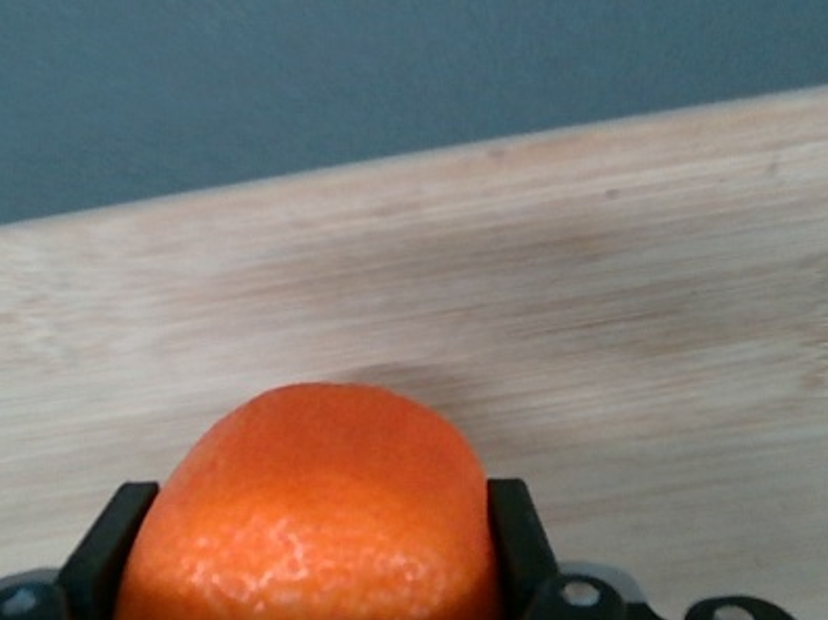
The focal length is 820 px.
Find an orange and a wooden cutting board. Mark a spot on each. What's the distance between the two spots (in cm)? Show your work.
Orange: at (312, 591), depth ≈ 11.1 cm
Wooden cutting board: at (740, 328), depth ≈ 18.5 cm
Offset across the image ≈ 9.6 cm
Depth offset = 18.5 - 11.1 = 7.4 cm
Total distance = √(offset across the image² + depth offset²) = √(9.6² + 7.4²) = 12.1 cm
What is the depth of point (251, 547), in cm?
11.4
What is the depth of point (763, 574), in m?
0.197
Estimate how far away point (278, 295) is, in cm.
18.7
